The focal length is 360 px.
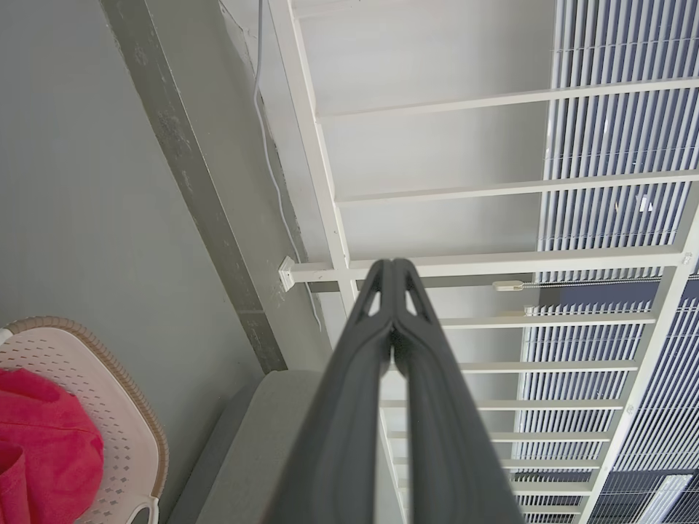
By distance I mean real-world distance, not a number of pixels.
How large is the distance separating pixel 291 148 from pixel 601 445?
1455 millimetres

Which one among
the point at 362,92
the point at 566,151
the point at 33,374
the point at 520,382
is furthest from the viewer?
the point at 520,382

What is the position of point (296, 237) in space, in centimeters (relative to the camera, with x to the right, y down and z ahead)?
(-15.7, -7.5, 108.9)

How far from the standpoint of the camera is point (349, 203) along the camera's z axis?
2.717ft

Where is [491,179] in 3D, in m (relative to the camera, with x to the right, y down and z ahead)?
(0.404, -0.236, 0.978)

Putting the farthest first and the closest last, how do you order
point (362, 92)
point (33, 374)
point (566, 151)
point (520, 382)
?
point (520, 382), point (362, 92), point (566, 151), point (33, 374)

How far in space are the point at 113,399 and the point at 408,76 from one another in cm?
87.5

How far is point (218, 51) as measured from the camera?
2.401 feet

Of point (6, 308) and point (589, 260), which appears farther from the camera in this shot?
point (589, 260)

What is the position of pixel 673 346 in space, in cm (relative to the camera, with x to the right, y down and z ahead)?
(99.3, 26.4, 100.0)

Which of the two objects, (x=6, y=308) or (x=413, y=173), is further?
(x=413, y=173)

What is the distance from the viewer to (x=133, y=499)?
43.7cm

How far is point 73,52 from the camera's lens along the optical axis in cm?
50.8

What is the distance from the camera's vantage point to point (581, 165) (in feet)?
2.404

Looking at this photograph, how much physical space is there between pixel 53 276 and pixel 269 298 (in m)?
0.463

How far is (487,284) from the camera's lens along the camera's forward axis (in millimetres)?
1079

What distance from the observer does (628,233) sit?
31.80 inches

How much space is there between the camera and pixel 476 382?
1.184 m

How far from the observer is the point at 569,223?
0.821 m

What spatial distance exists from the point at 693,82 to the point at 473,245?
0.647 metres

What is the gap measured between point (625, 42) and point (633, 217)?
15.30 inches

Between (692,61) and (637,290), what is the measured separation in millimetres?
577
